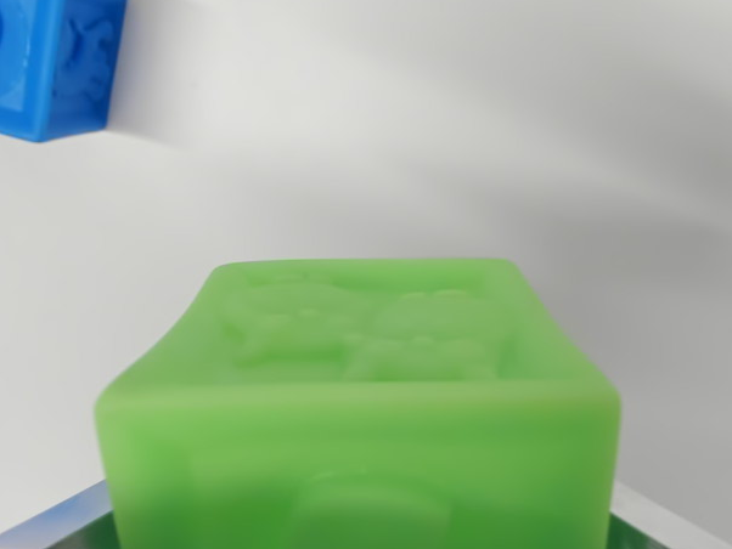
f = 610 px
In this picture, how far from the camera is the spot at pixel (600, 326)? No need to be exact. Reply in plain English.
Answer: Its depth is about 26cm.
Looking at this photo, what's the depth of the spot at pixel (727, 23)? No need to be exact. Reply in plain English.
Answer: I'd estimate 23cm.
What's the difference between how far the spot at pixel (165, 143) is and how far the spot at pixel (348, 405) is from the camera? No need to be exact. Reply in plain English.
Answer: Approximately 18cm.
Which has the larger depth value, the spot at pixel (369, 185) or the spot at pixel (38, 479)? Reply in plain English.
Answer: It's the spot at pixel (38, 479).
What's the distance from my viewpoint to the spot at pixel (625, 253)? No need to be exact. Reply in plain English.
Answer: That's 25cm.
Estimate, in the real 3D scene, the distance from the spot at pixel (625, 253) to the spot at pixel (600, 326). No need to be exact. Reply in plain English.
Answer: That's roughly 3cm.
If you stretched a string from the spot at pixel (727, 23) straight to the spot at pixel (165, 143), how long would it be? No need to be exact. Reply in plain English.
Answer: Best guess: 22cm.
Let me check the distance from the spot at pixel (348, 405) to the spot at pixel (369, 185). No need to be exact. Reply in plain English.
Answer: 19cm
